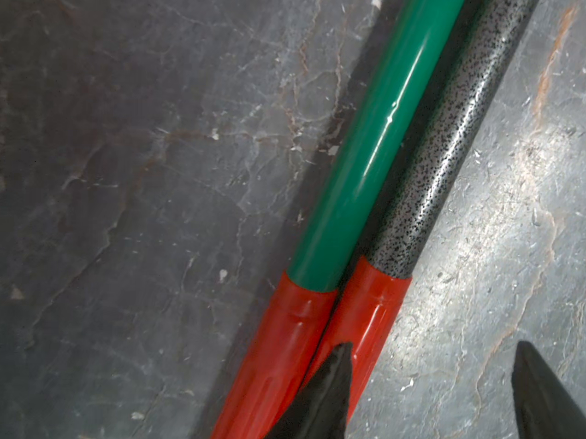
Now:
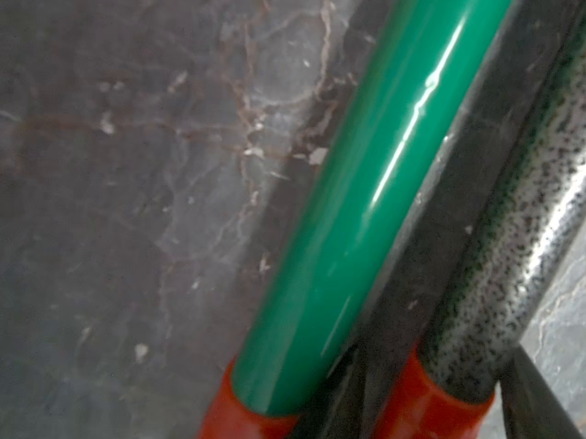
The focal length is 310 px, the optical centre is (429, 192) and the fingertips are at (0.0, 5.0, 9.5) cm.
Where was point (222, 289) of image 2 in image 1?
[274, 233]
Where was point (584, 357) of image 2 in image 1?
[507, 281]
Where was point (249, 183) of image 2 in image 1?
[293, 167]
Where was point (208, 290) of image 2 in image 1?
[266, 234]
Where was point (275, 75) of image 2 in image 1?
[309, 105]
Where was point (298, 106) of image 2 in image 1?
[322, 122]
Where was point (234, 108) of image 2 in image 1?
[286, 123]
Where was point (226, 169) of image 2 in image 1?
[280, 159]
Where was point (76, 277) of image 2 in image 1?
[189, 225]
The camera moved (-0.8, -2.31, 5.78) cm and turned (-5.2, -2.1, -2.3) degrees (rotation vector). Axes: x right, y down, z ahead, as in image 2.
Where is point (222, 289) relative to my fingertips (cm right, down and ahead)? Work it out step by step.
Match in image 1: (274, 233)
Lens distortion: small
Corrected for the turn = (274, 233) rotated by (5.2, 2.1, 2.3) degrees = (288, 198)
Parallax in y = 198 − 289 = -91 px
Pixels from centre = 198 − 192 = 6 px
Depth = (focal length × move down − pixels from centre × move ahead) / parallax = (310 × (-2.31) − 6 × 5.78) / (-91) = (-716.1 − 34.68) / (-91) = -750.78 / (-91) = 8.3 cm
Right of the camera ≈ -5.5 cm
Down from the camera ≈ 2.4 cm
From the fingertips = (right, down, depth) − fingertips = (-5.5, 2.4, 8.3) − (0.0, 5.0, 9.5) = (-5.5, -2.6, -1.2) cm
Between the fingers? no
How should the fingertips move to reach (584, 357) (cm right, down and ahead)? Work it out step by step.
Match in image 1: (507, 281)
Lens distortion: small
Corrected for the turn = (507, 281) rotated by (5.2, 2.1, 2.3) degrees = (514, 255)
Parallax in y = 255 − 357 = -102 px
Pixels from centre = 255 − 192 = 63 px
Depth = (focal length × move down − pixels from centre × move ahead) / parallax = (310 × (-2.31) − 63 × 5.78) / (-102) = (-716.1 − 364.14) / (-102) = -1080.24 / (-102) = 10.6 cm
Right of the camera ≈ 5.3 cm
Down from the camera ≈ 5.3 cm
From the fingertips = (right, down, depth) − fingertips = (5.3, 5.3, 10.6) − (0.0, 5.0, 9.5) = (5.3, 0.3, 1.1) cm
Between the fingers? no
